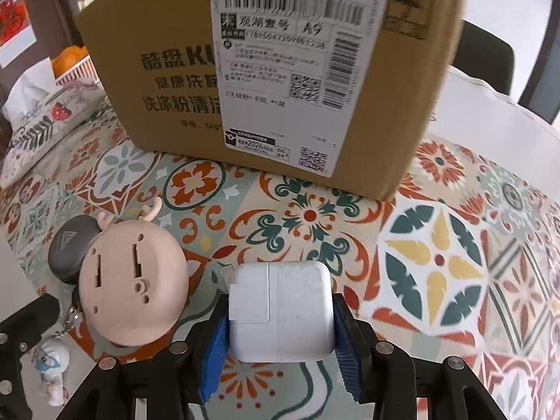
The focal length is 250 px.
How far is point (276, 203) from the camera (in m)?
0.168
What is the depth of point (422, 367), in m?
0.066
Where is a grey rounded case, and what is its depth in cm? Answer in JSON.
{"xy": [68, 247], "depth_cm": 12.8}
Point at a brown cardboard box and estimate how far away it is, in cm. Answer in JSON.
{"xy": [277, 62], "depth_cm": 9.7}
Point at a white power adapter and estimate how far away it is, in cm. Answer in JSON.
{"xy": [281, 314], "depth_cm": 9.7}
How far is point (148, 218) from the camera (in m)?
0.135
